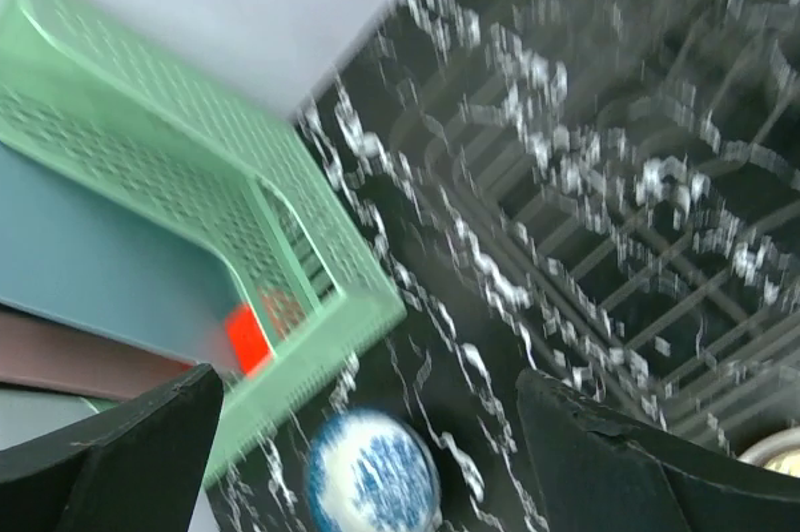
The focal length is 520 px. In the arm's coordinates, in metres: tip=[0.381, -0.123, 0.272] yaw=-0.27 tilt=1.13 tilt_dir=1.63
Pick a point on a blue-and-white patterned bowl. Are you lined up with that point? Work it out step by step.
Blue-and-white patterned bowl: pixel (372, 478)
Spot straight below the gripper: (581, 386)
Offset right in the image ~ -0.168 m
Offset up in the image ~ -0.076 m
Image right, in the arm's axes = (cos(yaw), sin(yaw)) = (cos(-0.27), sin(-0.27)) = (0.964, -0.267)
Image up, in the arm's axes = (-sin(yaw), cos(yaw)) = (0.267, 0.964)
Move = offset right * image right + offset up * image up = -0.168 * (0.964, -0.267) + (-0.076) * (0.267, 0.964) = (-0.182, -0.028) m
Target = tip + move = (0.381, -0.123) + (-0.182, -0.028) = (0.199, -0.151) m
Length of the move = sqrt((-0.182)**2 + (-0.028)**2) = 0.184 m
Lined up (within 0.02 m)? 0.184 >= 0.02, so no
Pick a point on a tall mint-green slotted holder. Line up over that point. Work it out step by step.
Tall mint-green slotted holder: pixel (68, 85)
Spot straight below the gripper: (581, 386)
Offset right in the image ~ -0.329 m
Offset up in the image ~ 0.230 m
Image right, in the arm's axes = (cos(yaw), sin(yaw)) = (cos(-0.27), sin(-0.27)) = (0.964, -0.267)
Image up, in the arm's axes = (-sin(yaw), cos(yaw)) = (0.267, 0.964)
Move = offset right * image right + offset up * image up = -0.329 * (0.964, -0.267) + 0.230 * (0.267, 0.964) = (-0.256, 0.310) m
Target = tip + move = (0.381, -0.123) + (-0.256, 0.310) = (0.125, 0.187) m
Length of the move = sqrt((-0.256)**2 + 0.310**2) = 0.402 m
Lined up to begin with (within 0.02 m)? 0.402 >= 0.02, so no
